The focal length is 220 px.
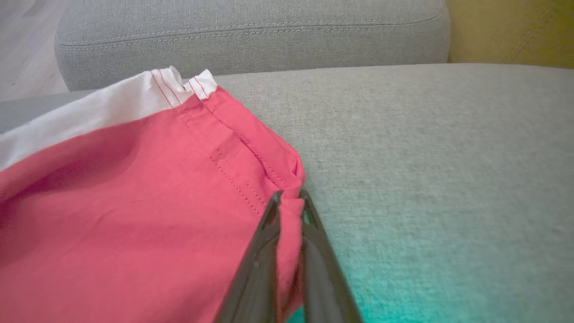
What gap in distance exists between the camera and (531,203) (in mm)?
100

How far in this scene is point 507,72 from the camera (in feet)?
0.502

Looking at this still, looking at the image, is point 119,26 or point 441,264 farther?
point 119,26

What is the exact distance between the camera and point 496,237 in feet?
0.303

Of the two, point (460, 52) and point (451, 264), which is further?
point (460, 52)

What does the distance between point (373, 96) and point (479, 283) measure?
111mm

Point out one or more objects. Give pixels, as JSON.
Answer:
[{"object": "garment", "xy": [135, 202]}]

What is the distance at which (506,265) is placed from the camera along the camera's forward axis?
0.285 feet

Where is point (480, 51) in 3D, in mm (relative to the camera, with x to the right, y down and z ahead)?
(270, -180, 296)

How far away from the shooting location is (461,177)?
0.107m

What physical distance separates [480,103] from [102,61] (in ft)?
1.315

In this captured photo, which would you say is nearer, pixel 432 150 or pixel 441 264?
pixel 441 264

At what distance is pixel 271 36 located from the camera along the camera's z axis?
10.18 inches

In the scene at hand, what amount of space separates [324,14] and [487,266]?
28.3 centimetres

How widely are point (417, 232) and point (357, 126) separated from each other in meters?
0.064

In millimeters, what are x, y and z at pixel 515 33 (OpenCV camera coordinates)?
(284, -182, 257)

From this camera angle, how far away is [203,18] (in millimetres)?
256

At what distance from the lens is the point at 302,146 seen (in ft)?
0.396
